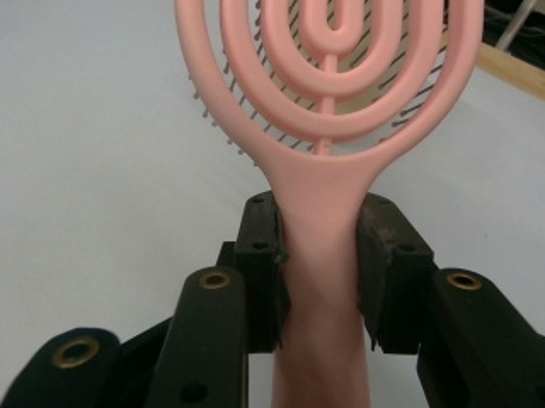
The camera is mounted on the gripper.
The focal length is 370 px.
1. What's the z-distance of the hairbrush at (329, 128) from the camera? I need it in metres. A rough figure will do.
I'd estimate 0.09 metres.
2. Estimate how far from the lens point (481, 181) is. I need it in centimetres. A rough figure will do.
Roughly 26 centimetres.
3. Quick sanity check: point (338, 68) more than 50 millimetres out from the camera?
yes
